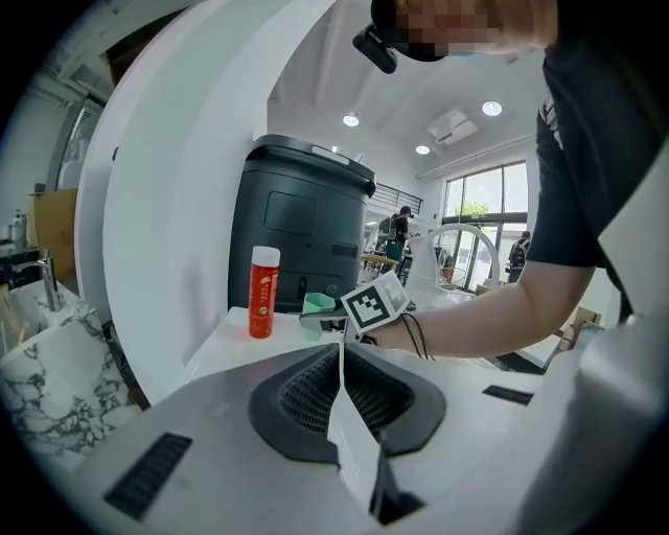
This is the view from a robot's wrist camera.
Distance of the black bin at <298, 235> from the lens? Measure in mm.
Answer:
511 mm.
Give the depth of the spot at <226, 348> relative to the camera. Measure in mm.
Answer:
257 mm.
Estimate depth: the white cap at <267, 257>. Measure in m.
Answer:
0.305 m.
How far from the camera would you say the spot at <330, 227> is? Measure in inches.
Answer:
21.8 in.
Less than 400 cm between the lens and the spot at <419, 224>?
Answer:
No.
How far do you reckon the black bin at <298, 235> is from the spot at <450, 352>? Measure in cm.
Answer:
50.0 cm.
